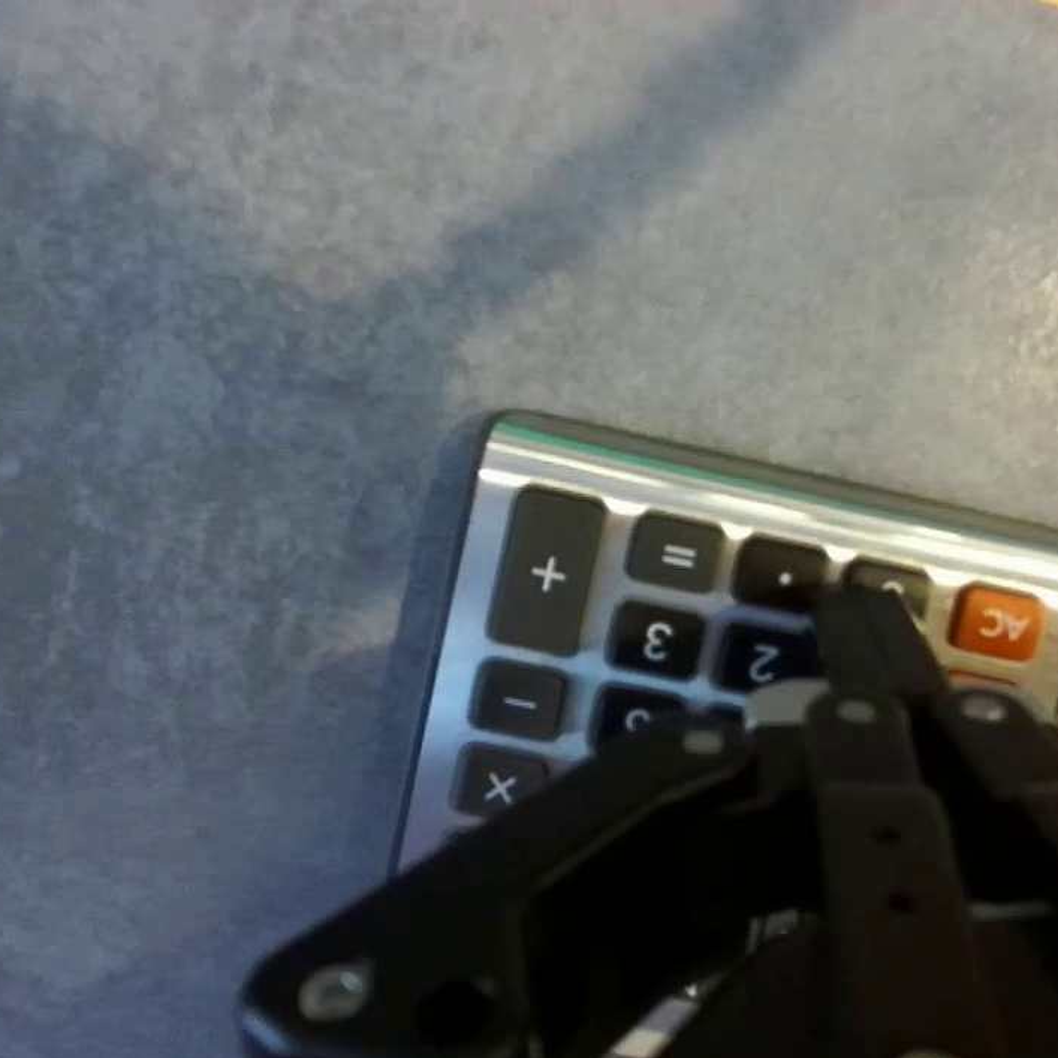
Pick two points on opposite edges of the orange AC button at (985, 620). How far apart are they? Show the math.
True size ~ 1.6 cm
Edge pixels: (951, 613), (1044, 632)
Size in the image = sqrt((1044 - 951)**2 + (632 - 613)**2) = 95 px
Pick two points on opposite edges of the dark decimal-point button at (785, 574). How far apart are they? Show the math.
True size ~ 1.4 cm
Edge pixels: (737, 565), (822, 582)
Size in the image = sqrt((822 - 737)**2 + (582 - 565)**2) = 87 px
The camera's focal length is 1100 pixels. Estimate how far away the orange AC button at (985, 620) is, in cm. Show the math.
Depth = focal length * true size / size in the image = 1100 * 1.6 / 95 = 18.5 cm
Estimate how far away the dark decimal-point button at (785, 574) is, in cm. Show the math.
Depth = focal length * true size / size in the image = 1100 * 1.4 / 87 = 17.7 cm
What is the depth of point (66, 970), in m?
0.191
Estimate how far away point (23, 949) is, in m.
0.190
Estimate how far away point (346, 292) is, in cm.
17.6
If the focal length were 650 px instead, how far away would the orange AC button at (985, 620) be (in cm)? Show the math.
Depth = focal length * true size / size in the image = 650 * 1.6 / 95 = 10.9 cm
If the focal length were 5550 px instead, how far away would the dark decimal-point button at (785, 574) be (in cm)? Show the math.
Depth = focal length * true size / size in the image = 5550 * 1.4 / 87 = 89.3 cm
